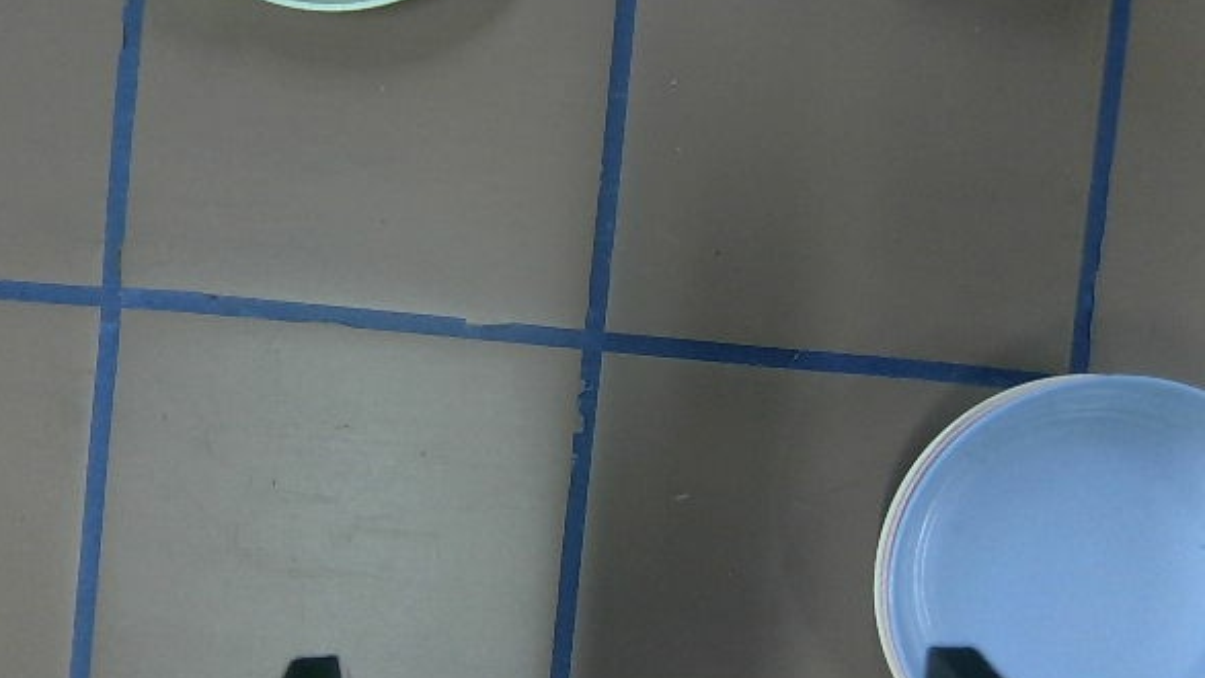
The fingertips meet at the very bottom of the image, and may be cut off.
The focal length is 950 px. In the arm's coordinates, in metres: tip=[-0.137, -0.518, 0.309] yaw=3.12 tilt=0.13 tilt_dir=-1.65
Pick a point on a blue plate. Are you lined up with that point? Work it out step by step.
Blue plate: pixel (1043, 539)
Going straight down, the gripper lands at: (580, 456)
Gap right in the image ≈ 0.229 m
Gap up in the image ≈ -0.045 m
Image right, in the arm's axes = (cos(yaw), sin(yaw)) = (cos(3.12), sin(3.12)) = (-1.000, 0.022)
Image up, in the arm's axes = (-sin(yaw), cos(yaw)) = (-0.022, -1.000)
Move = gap right * image right + gap up * image up = 0.229 * (-1.000, 0.022) + (-0.045) * (-0.022, -1.000) = (-0.228, 0.050) m
New position = tip + move = (-0.137, -0.518) + (-0.228, 0.050) = (-0.365, -0.468) m
Length of the move = sqrt((-0.228)^2 + 0.050^2) = 0.233 m
Lined up (within 0.02 m)? 0.233 >= 0.02, so no
